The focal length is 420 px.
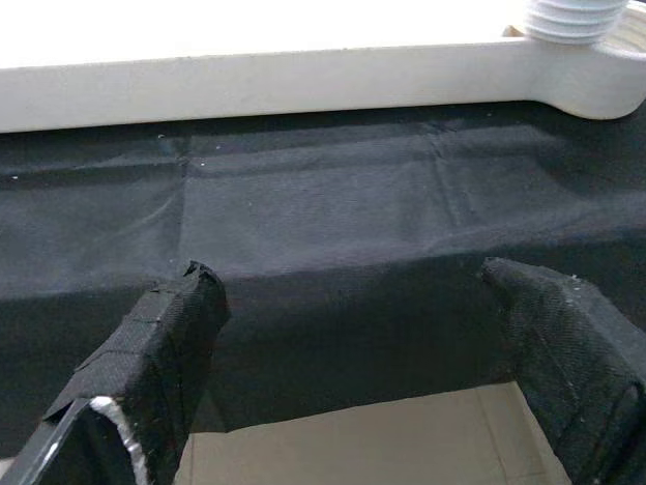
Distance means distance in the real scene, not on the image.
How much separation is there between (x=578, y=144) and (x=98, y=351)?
0.24 metres

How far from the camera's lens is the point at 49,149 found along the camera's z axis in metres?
0.22

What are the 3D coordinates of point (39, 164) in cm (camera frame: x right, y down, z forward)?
(-14.1, -3.9, 21.1)

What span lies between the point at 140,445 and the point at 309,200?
144 mm

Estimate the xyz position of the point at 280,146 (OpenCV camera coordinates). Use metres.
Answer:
(-0.022, -0.049, 0.218)

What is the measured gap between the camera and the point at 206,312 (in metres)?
0.09

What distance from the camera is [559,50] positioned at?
20.6 cm

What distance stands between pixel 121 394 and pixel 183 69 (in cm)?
17.5

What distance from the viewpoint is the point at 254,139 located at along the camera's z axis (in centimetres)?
22.1

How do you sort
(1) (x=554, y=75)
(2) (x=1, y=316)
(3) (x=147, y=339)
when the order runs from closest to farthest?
(3) (x=147, y=339), (2) (x=1, y=316), (1) (x=554, y=75)

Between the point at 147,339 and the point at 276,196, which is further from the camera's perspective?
the point at 276,196

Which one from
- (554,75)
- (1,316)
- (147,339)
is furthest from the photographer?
(554,75)

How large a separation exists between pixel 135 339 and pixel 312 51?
167mm

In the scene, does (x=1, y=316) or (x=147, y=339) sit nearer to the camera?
(x=147, y=339)

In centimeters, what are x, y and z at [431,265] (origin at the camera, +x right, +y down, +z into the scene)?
(4.6, 1.0, 18.0)

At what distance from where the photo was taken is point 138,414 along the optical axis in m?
0.06

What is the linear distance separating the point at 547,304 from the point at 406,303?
10.7 cm

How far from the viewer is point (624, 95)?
0.710 ft

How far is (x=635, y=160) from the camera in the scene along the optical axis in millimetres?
212

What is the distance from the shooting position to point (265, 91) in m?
0.21

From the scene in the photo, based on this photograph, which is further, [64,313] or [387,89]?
[387,89]

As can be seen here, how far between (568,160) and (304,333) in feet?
0.52

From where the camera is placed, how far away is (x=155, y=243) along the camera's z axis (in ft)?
0.60
